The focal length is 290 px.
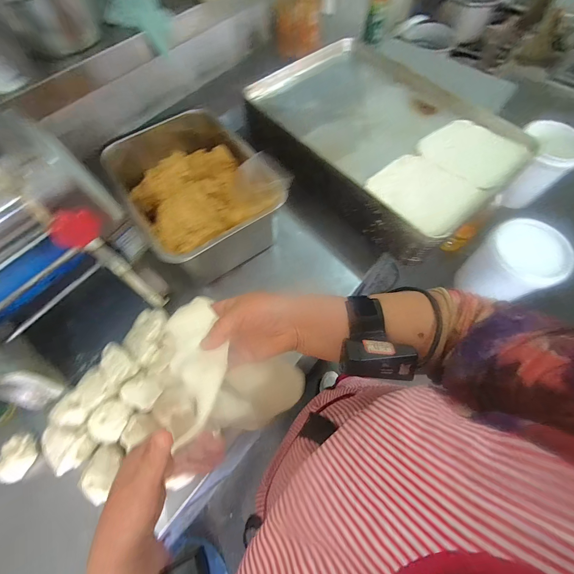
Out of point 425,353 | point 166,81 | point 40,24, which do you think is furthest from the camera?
point 166,81

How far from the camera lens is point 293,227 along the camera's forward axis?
0.673m

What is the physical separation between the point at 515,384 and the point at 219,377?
0.771 feet

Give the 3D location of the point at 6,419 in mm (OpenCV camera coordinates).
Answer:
(-488, 232, 498)

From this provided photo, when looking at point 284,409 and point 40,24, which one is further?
point 40,24

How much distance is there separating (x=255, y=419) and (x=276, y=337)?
0.458 feet

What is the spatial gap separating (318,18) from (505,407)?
3.850 ft

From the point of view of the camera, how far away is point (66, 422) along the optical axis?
47.1 centimetres

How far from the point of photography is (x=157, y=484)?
0.265 meters

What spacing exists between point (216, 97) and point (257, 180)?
781 mm

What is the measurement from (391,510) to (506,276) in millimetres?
1247

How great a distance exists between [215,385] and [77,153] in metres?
0.914

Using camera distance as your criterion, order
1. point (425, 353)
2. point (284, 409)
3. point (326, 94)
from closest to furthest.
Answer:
point (425, 353) < point (284, 409) < point (326, 94)

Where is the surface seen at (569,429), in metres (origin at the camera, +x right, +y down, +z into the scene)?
(0.154, 0.078, 0.154)

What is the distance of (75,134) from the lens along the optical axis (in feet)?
2.680

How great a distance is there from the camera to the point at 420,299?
30.8 centimetres

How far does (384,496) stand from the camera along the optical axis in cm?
23.9

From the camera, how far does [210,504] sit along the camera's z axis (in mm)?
1068

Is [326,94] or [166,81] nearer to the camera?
[326,94]

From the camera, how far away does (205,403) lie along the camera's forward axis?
0.859 ft

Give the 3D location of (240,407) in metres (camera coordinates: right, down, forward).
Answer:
(-0.057, 0.148, 0.348)

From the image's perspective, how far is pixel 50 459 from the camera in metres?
0.454

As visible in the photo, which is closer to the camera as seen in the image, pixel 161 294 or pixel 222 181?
pixel 161 294
